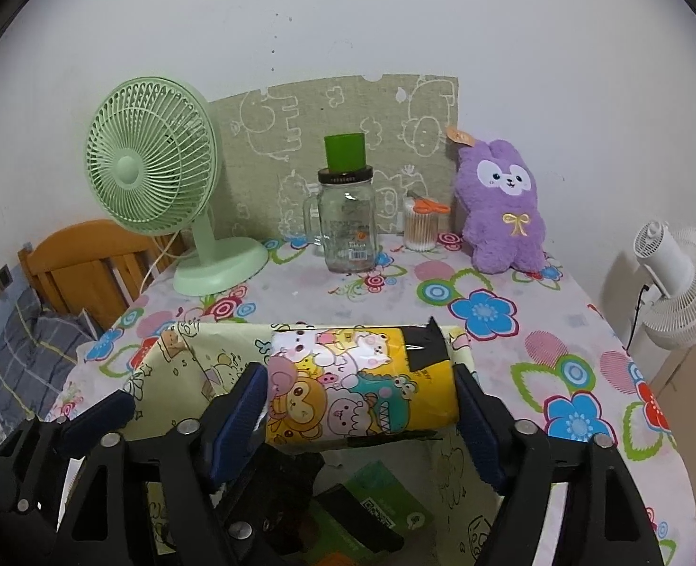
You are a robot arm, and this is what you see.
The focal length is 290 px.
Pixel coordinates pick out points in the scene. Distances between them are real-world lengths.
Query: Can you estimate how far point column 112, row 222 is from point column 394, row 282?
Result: 643 millimetres
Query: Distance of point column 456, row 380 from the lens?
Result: 98 millimetres
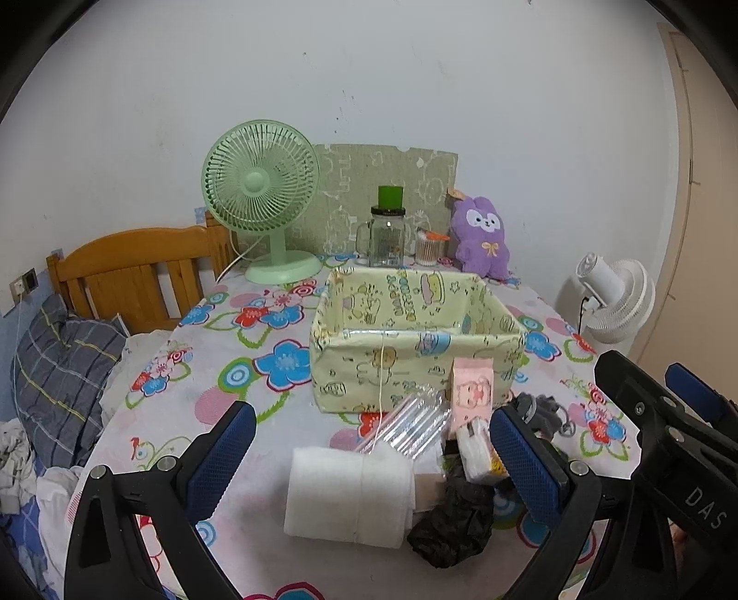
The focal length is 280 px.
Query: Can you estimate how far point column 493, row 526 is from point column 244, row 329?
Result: 406 millimetres
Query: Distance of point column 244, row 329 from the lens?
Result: 403 millimetres
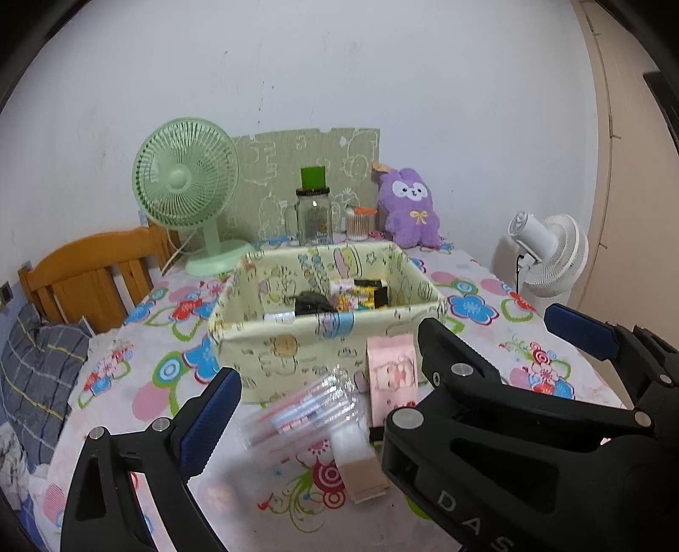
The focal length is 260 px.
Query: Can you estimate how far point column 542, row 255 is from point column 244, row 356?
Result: 831 millimetres
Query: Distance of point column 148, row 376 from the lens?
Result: 253 millimetres
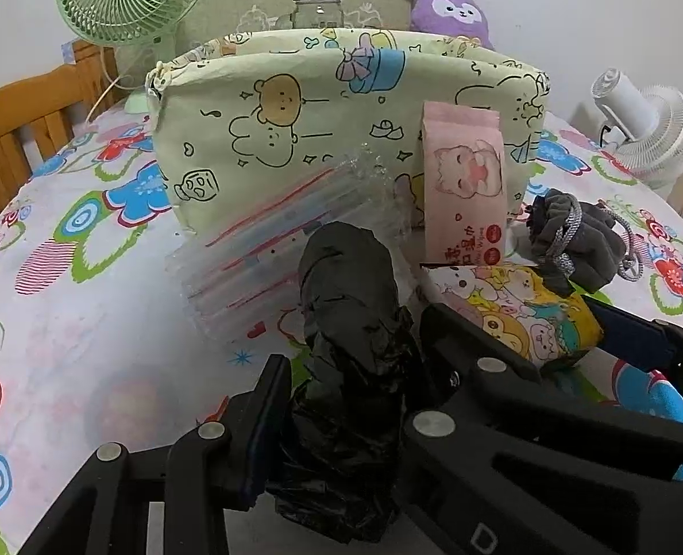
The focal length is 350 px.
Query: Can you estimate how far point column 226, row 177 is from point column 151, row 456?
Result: 127 millimetres
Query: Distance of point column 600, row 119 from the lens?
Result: 685 millimetres
